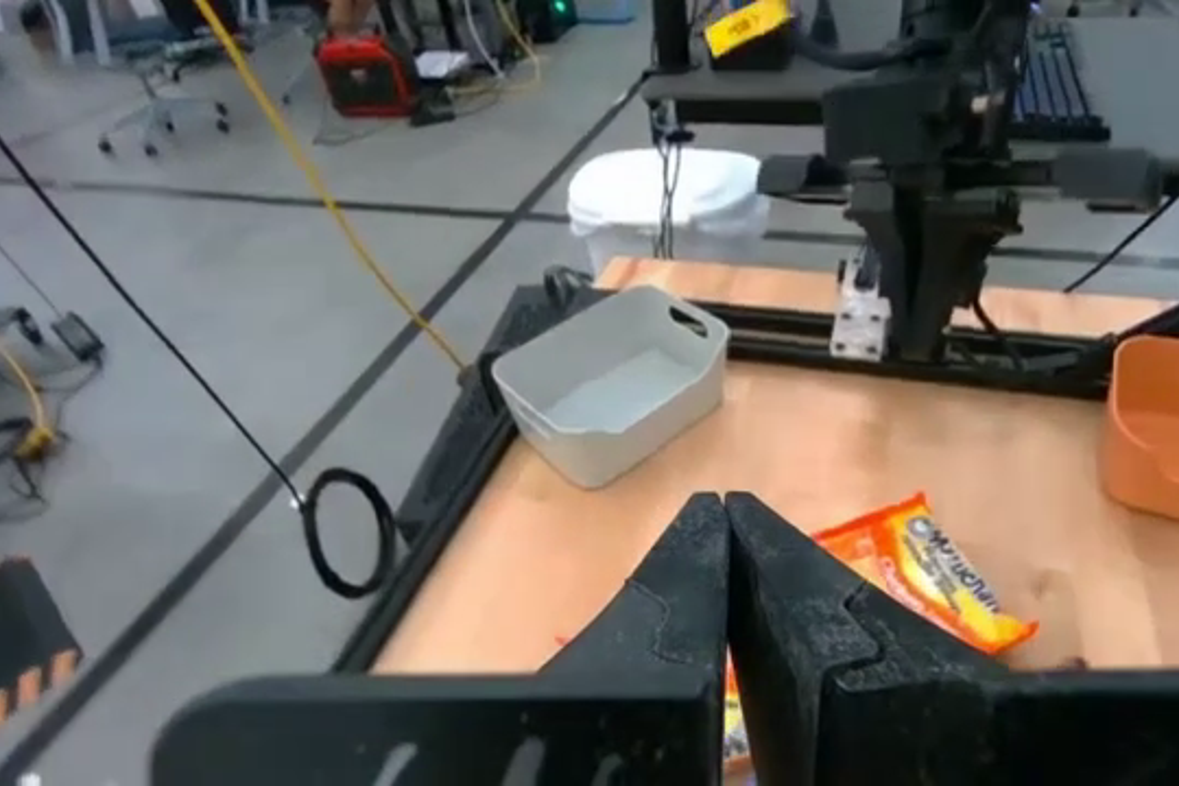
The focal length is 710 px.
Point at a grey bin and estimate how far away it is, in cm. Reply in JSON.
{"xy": [612, 380], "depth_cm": 72.0}
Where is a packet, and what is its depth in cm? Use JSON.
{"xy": [889, 544], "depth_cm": 51.4}
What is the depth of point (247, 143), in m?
3.69
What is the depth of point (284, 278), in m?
2.63
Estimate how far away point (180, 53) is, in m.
4.42
